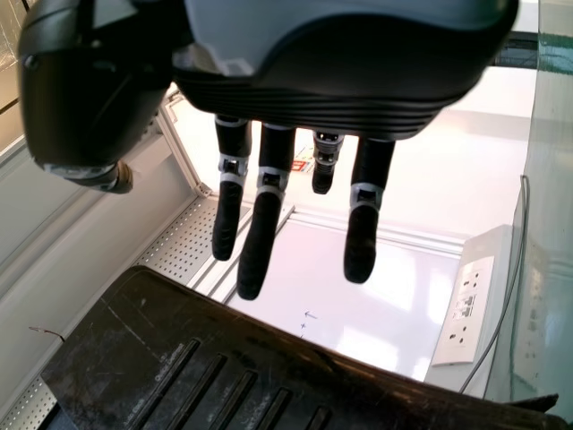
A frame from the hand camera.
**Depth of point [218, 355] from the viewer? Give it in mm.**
Around 139 millimetres

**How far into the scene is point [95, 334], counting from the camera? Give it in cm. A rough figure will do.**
Around 15 centimetres

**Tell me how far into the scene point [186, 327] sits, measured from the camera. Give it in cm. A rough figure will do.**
Around 15 centimetres

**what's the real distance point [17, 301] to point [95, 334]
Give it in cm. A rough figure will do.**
Around 57 centimetres

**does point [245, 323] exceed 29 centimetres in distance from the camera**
No

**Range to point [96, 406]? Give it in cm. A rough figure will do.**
Around 12 centimetres

